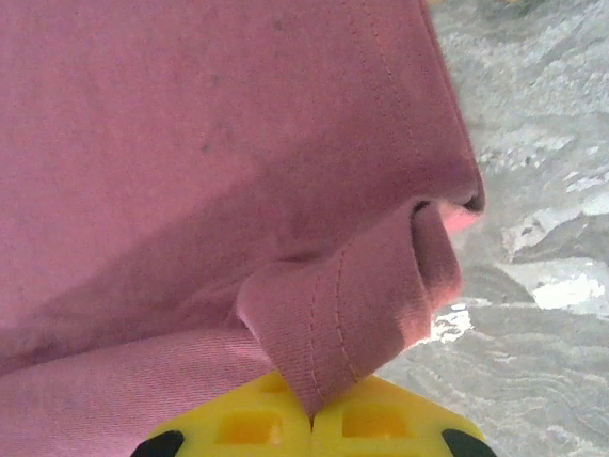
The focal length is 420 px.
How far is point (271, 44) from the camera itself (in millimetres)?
138

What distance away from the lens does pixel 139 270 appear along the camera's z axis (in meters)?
0.175

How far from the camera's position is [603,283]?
5.17 inches

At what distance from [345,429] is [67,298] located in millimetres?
168

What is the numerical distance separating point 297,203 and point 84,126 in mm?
94

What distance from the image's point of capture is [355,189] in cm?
14.0

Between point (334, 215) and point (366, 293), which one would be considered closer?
point (366, 293)

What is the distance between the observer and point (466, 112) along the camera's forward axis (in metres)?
0.128

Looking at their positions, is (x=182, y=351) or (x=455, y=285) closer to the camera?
(x=455, y=285)

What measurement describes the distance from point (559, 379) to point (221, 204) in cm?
13.6

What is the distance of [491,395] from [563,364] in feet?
0.090

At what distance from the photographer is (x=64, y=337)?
198mm

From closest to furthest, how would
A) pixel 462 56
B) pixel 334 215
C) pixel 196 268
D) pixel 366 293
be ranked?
pixel 366 293
pixel 462 56
pixel 334 215
pixel 196 268

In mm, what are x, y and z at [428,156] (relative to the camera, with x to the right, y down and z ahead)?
(39, -23, 131)

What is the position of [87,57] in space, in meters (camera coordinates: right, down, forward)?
(-0.083, -0.066, 0.159)

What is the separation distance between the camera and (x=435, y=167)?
0.429 feet

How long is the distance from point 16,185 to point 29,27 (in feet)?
0.219

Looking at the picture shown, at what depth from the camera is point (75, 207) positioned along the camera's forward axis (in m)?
0.178

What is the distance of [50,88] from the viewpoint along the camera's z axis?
167mm

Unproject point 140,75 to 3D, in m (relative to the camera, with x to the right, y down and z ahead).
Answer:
(-0.061, -0.057, 0.154)

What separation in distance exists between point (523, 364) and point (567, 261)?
0.134 feet

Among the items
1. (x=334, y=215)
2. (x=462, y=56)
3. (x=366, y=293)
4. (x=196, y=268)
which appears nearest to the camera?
(x=366, y=293)
